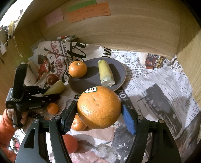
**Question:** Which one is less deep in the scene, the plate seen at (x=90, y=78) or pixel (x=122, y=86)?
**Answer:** pixel (x=122, y=86)

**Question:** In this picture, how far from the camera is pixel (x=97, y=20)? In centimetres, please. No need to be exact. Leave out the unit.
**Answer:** 25

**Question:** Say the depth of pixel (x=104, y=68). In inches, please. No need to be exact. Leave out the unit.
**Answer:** 9

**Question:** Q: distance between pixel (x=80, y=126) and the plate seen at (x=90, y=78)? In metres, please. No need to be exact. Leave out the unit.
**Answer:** 0.17

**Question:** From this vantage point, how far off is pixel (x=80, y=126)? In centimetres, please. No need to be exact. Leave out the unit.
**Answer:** 13

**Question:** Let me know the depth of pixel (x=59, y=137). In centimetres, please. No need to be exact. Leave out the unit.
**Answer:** 5

